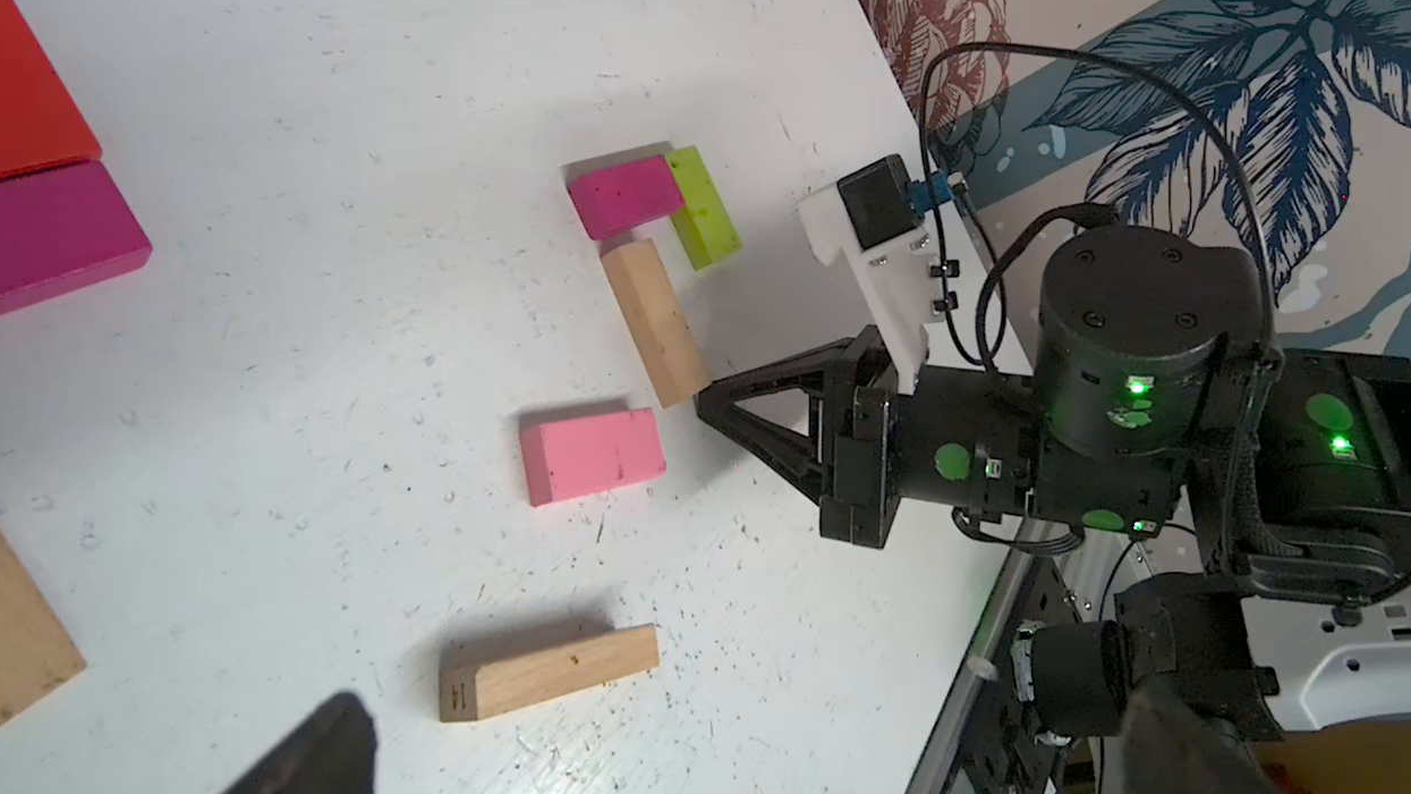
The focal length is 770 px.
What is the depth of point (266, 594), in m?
0.23
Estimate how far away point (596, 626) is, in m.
0.31
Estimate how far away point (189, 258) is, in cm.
24.4
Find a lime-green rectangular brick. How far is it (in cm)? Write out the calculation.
Pixel: (706, 226)
Endpoints: (669, 153), (719, 260)
Apparent span = sqrt((719 - 669)**2 + (260 - 153)**2) = 118 px
Real span ~ 6.0 cm
Depth = focal length * real span / apparent span = 770 * 6.0 / 118 = 39.2 cm
